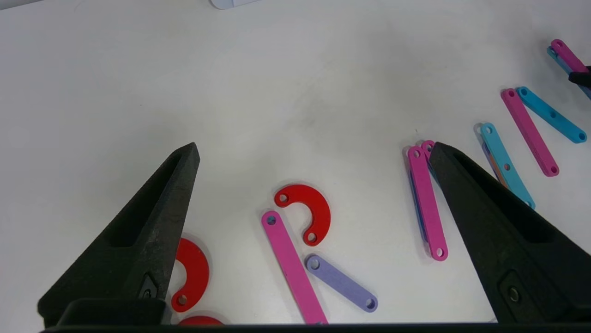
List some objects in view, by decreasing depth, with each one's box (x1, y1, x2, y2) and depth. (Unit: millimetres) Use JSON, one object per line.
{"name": "pink plastic strip", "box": [551, 39, 589, 73], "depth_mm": 418}
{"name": "blue plastic strip", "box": [516, 86, 587, 143], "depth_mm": 397}
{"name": "pink plastic strip", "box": [501, 89, 559, 177], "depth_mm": 384}
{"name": "blue plastic strip", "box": [481, 123, 535, 209], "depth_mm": 369}
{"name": "pink plastic strip", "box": [421, 140, 435, 160], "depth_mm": 355}
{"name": "pink plastic strip", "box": [408, 146, 448, 261], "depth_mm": 341}
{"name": "red curved plastic piece", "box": [274, 184, 331, 246], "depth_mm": 312}
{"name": "purple plastic strip", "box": [306, 255, 378, 313], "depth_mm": 307}
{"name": "pink plastic strip", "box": [261, 211, 328, 324], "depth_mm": 296}
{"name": "red curved plastic piece", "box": [171, 238, 209, 312], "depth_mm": 282}

